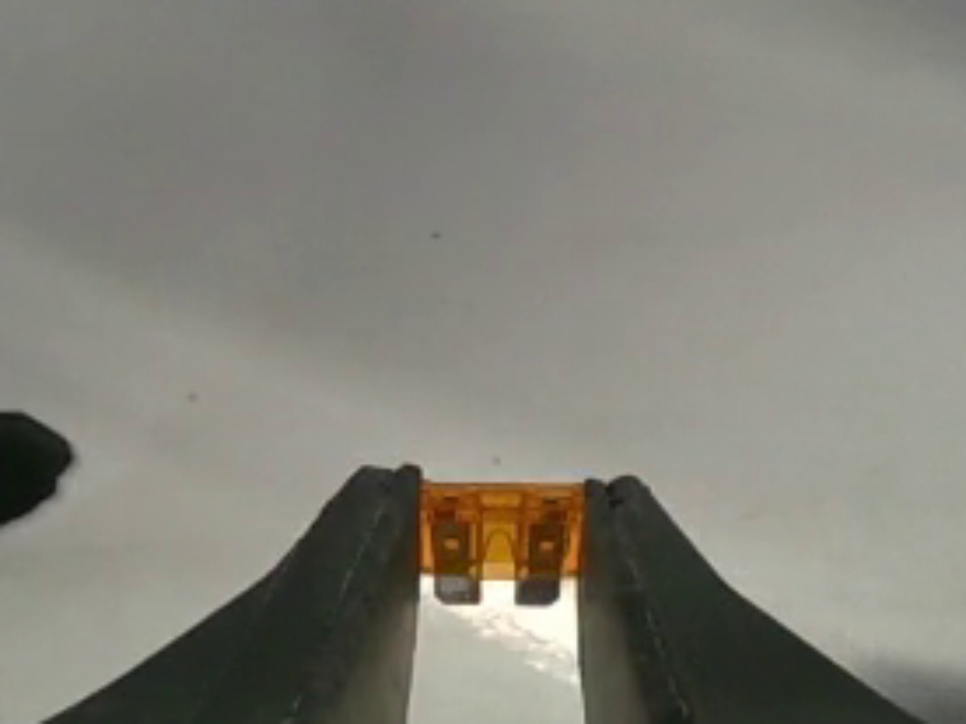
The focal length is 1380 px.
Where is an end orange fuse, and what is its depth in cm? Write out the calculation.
Location: (488, 529)
Edge pixels: (504, 484), (504, 578)
Apparent size = 578 - 484 = 94 px
Physical size: about 1.0 cm
Distance = focal length * physical size / apparent size = 1380 * 1.0 / 94 = 14.7 cm
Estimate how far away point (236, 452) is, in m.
0.298
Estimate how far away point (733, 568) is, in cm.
26.0
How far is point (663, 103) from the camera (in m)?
0.251
